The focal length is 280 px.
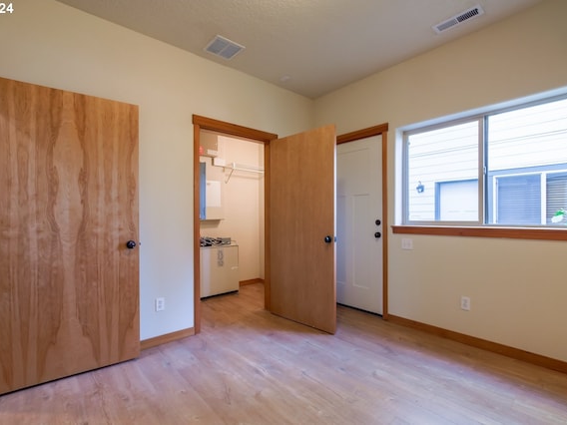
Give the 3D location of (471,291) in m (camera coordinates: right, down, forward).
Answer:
(1.71, 0.72, 2.53)

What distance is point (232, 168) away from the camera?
465 cm

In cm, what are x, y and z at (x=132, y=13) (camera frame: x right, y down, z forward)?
(-121, -159, 225)

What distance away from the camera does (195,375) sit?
207 cm

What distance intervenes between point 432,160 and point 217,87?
2.43 m

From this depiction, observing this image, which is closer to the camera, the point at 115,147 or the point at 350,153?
the point at 115,147

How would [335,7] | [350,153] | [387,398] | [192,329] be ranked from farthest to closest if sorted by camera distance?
[350,153]
[192,329]
[335,7]
[387,398]

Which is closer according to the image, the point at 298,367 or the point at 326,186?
the point at 298,367

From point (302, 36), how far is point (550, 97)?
2.10 metres

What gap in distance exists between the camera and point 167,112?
2.67 metres

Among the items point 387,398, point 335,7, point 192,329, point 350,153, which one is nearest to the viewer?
point 387,398

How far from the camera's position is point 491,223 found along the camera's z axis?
99.8 inches

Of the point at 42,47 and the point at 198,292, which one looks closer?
the point at 42,47

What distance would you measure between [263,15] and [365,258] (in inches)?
105

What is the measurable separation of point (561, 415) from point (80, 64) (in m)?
4.05

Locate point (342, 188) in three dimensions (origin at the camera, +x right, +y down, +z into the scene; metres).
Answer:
(0.77, -0.32, 3.62)

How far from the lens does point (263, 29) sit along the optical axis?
95.8 inches

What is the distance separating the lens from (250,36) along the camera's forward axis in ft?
8.30

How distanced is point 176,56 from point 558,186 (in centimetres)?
352

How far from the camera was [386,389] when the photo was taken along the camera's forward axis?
74.1 inches

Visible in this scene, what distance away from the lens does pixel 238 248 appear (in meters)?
4.38

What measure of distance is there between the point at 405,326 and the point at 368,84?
2763 mm

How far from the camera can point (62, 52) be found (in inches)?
85.4
